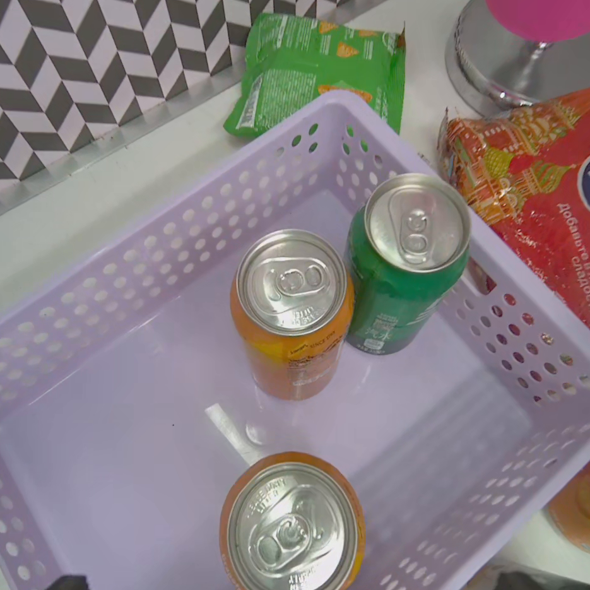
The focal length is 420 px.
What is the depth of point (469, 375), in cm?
31.5
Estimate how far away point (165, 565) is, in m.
0.282
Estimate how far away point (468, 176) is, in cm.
32.8
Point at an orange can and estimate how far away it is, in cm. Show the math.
Location: (291, 289)
Endpoints: (230, 295), (347, 331)
Apparent span = √((347 − 230)² + (331 − 295)²) = 122 px
Physical span ≈ 6.2 cm
Depth = focal length × physical span / apparent span = 420 × 6.2 / 122 = 21.3 cm
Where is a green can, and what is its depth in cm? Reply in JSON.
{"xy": [409, 231], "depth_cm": 22.1}
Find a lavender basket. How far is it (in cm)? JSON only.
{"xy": [64, 442], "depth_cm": 30.6}
